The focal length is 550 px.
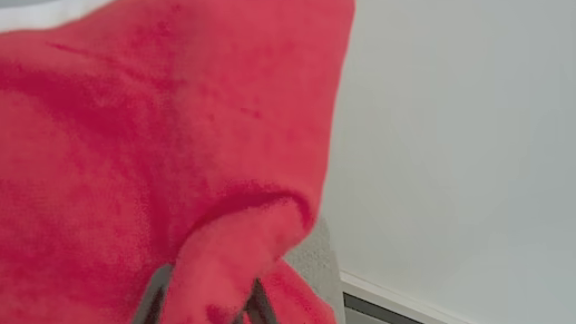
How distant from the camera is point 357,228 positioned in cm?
57.7

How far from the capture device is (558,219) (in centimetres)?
55.9

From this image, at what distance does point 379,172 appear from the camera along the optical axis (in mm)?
517

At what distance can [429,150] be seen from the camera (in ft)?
1.637

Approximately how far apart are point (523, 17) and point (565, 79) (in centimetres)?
6.8

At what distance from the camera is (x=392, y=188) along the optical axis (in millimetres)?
534

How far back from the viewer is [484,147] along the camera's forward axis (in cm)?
49.7

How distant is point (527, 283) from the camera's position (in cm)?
63.5

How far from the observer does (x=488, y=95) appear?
459mm

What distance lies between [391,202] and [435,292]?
173 millimetres

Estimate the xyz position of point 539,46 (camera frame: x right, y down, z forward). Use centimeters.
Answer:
(17.6, -7.9, 42.9)

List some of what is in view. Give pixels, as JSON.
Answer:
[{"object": "white waistband", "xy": [67, 8]}]

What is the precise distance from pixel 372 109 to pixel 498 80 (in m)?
0.094

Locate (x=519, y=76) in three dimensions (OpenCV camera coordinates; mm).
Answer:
(170, -62, 448)
